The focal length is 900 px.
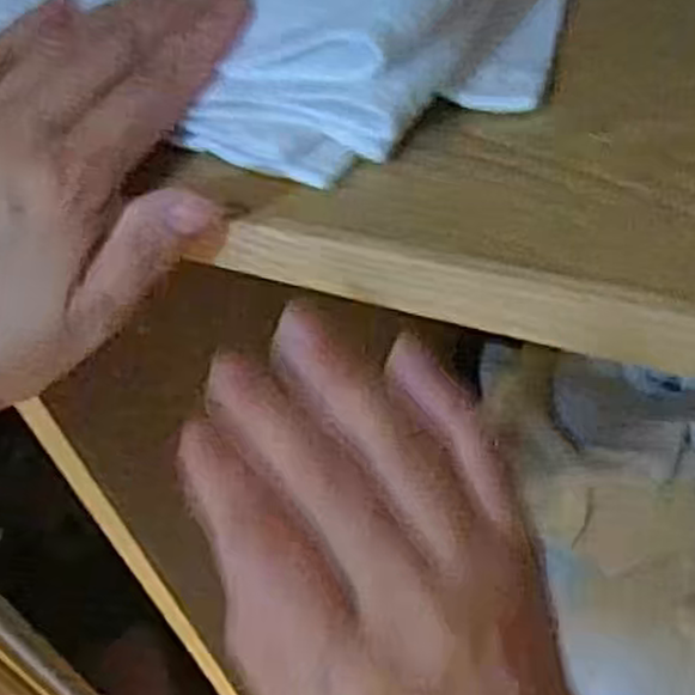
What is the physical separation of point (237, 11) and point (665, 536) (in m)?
0.64

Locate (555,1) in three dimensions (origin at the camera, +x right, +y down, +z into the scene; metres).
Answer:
(0.067, -0.111, 0.280)

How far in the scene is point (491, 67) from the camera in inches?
10.19

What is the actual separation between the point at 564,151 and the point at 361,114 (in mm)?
56

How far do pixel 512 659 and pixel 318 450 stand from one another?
67 mm

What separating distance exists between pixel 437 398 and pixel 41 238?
111 millimetres

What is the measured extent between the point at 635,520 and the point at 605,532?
0.03 metres

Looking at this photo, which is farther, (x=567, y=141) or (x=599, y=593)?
(x=599, y=593)

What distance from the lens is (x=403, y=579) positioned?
208 millimetres

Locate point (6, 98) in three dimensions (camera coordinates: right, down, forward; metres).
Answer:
(-0.096, -0.070, 0.251)

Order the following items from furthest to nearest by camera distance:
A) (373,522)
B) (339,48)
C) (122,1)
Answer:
1. (122,1)
2. (339,48)
3. (373,522)

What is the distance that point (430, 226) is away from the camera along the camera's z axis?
9.20 inches

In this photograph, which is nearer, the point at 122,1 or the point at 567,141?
the point at 567,141

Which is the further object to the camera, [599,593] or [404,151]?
[599,593]

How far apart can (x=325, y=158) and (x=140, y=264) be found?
58 millimetres

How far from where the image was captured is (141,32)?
25.9 cm

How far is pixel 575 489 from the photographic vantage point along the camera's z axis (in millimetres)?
802

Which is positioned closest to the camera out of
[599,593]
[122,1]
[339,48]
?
[339,48]

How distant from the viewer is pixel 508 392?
0.85 meters

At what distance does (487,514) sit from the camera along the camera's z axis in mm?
216

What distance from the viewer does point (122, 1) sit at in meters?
0.27

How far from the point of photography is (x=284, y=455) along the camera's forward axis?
0.717 feet

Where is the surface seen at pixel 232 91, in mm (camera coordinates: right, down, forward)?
(-33, -73, 252)
